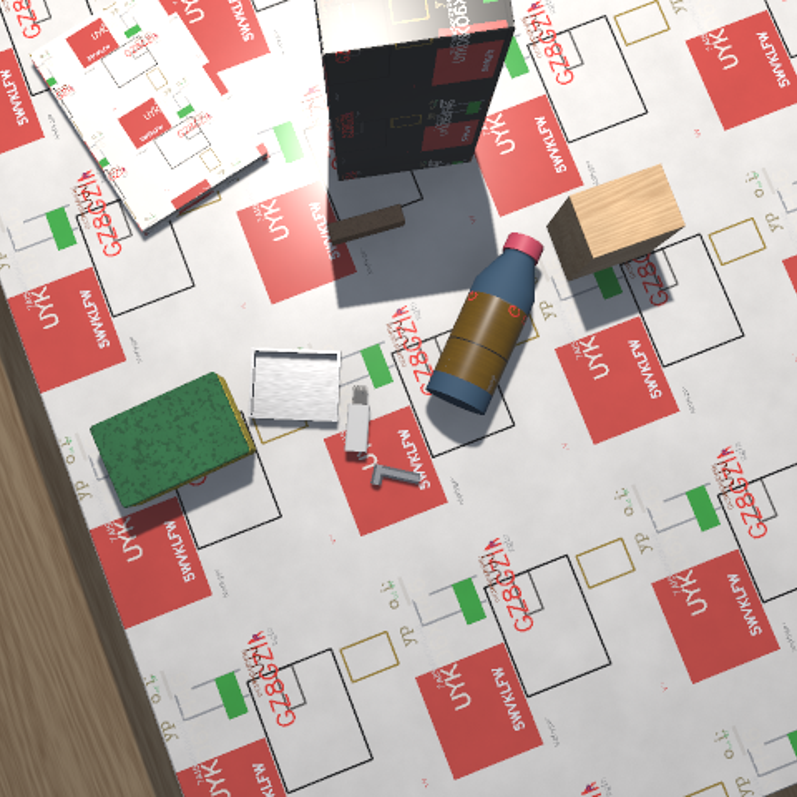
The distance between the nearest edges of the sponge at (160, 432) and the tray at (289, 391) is 0.005 m.
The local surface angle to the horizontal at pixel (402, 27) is 0°.
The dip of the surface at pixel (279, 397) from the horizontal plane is 0°.
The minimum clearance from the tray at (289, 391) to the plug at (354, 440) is 0.007 m.
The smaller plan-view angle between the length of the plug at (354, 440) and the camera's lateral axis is 86°.
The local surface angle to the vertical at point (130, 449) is 90°.
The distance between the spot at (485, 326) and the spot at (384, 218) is 0.125 m.
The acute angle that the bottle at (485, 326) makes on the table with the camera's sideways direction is 66°.
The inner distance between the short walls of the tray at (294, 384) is 0.066 m.
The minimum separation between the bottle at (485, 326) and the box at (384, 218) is 0.074 m.
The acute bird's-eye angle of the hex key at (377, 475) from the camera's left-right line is 12°.
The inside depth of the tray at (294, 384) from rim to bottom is 0.008 m.
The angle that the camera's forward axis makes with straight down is 5°.
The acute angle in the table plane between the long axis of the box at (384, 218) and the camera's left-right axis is 16°.
